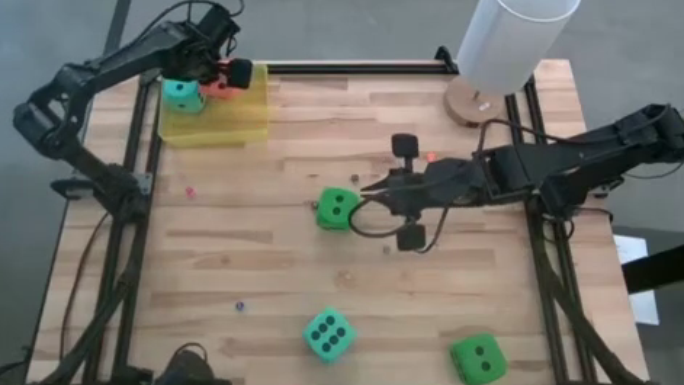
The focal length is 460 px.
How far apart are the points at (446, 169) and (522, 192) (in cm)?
11.8
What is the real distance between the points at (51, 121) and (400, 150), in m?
0.533
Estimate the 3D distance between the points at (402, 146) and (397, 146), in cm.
0.9
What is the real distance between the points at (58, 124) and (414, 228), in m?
0.566
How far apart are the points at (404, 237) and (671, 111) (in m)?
0.441
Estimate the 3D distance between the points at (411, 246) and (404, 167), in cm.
12.4
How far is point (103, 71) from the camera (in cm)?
71.2
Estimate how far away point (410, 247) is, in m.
0.722
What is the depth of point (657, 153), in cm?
66.2
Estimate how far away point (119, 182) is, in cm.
89.8
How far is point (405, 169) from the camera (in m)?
0.760
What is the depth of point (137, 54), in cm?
75.5
